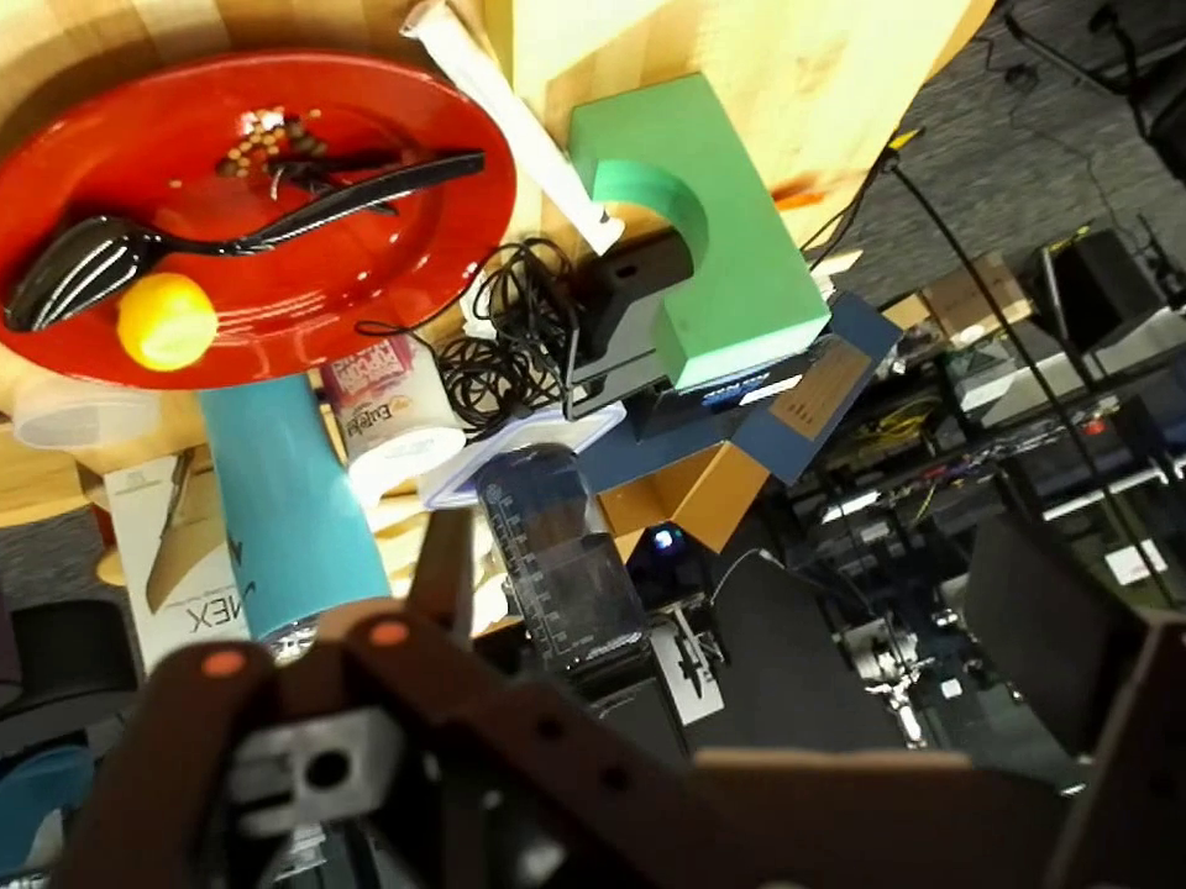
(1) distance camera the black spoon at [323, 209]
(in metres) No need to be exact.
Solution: 0.42 m
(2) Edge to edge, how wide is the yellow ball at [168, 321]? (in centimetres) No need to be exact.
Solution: 5 cm
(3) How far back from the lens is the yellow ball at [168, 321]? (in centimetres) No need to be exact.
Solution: 43 cm
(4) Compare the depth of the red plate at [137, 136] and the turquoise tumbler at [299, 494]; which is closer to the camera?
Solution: the red plate
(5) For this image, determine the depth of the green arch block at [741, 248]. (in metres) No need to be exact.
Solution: 0.44 m
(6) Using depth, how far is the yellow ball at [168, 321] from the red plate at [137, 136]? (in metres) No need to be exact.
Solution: 0.09 m
